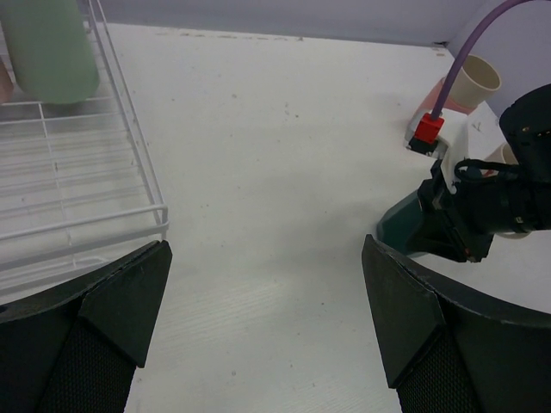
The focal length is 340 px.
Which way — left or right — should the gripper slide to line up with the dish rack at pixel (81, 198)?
Left
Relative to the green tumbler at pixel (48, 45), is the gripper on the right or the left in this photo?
Right
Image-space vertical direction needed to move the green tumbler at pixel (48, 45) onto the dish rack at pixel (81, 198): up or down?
Down
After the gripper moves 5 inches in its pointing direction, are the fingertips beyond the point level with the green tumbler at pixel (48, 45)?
No
